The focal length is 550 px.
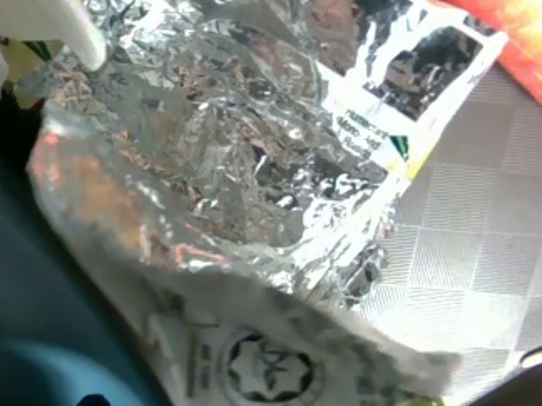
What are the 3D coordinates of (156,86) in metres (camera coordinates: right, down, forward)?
(-0.018, -0.018, 0.084)

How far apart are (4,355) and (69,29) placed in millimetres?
70

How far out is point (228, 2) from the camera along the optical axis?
0.083m

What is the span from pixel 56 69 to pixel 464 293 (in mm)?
92

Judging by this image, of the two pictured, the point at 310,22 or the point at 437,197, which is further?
the point at 437,197

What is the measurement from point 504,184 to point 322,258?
0.045 m

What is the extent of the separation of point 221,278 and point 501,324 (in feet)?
0.226

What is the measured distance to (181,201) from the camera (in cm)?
8.5

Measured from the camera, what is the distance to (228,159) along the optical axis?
8.6 centimetres

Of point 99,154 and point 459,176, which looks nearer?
point 99,154

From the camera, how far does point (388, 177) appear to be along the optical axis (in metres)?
0.090

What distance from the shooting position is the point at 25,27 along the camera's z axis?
0.261ft

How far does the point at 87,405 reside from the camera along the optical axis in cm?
8.1

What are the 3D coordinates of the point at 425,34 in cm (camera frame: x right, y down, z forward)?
(2.1, -2.4, 8.4)

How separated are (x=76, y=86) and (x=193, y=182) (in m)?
0.024

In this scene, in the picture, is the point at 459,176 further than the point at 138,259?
Yes

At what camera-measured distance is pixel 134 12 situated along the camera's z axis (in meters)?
0.080

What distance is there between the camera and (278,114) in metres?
0.087

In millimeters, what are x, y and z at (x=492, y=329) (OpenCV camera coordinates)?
(46, 27, 124)

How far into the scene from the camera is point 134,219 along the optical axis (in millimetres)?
84
